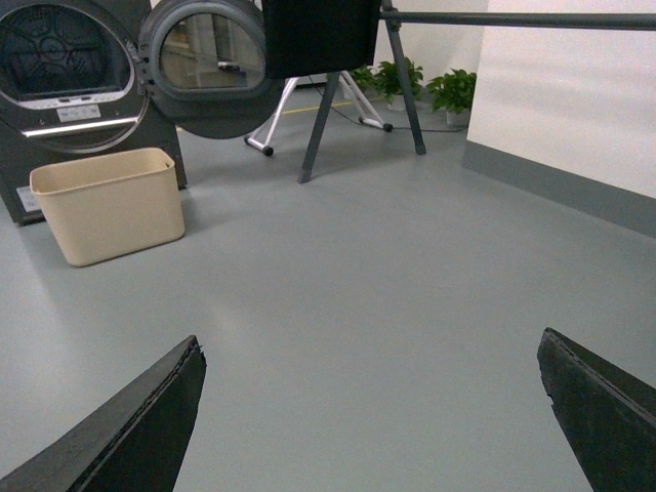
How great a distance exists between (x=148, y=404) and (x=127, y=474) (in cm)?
1.2

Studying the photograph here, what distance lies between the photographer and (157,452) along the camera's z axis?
7.8cm

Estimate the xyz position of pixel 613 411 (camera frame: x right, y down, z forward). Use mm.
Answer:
(54, 30, 76)

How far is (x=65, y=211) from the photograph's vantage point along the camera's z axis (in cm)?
107.0

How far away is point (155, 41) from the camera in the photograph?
1.267 m

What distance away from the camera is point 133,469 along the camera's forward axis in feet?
0.233

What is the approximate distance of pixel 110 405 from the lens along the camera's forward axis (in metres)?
0.074

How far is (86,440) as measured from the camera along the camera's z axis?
67 millimetres

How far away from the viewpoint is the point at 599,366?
8.3 cm

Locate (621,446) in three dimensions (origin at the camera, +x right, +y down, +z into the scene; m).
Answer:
(0.054, 0.036, 0.075)

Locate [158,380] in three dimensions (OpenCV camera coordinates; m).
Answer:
(-0.034, 0.026, 0.082)

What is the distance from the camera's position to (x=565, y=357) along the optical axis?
3.51 inches

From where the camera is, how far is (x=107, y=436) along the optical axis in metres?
0.067
